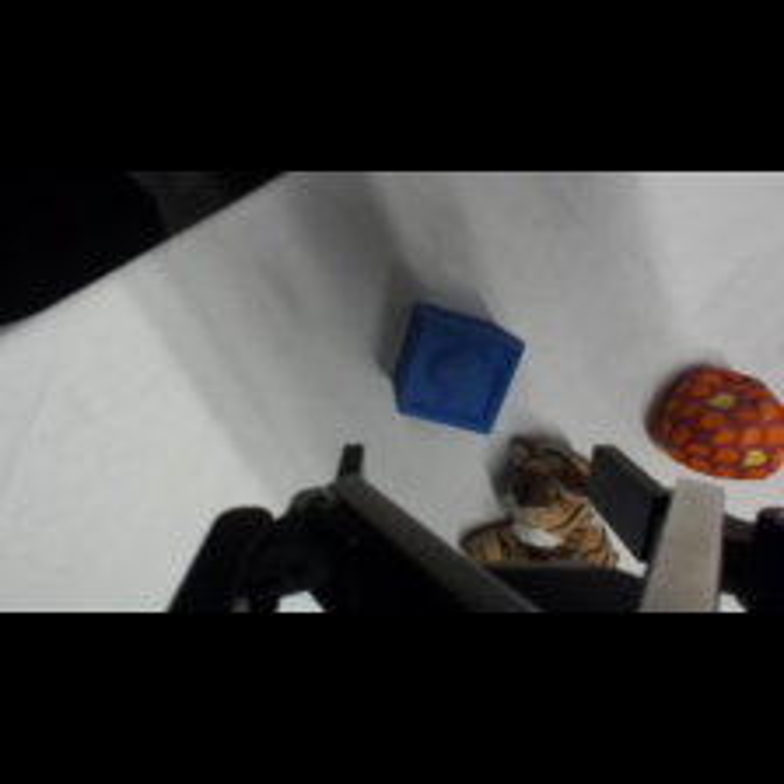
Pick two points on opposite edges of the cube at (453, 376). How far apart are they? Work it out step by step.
Physical size ≈ 6.0 cm
Edges: (441, 421), (471, 316)
Size in the image = sqrt((471 - 441)^2 + (421 - 316)^2) = 109 px
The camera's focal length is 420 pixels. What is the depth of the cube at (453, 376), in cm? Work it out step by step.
Distance from the camera = focal length * physical size / size in the image = 420 * 6.0 / 109 = 23.1 cm
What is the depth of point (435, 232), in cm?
25.5
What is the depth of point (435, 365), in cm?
22.8
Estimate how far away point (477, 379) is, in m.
0.232
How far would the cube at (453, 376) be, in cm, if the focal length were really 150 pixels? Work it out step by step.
Distance from the camera = focal length * physical size / size in the image = 150 * 6.0 / 109 = 8.3 cm
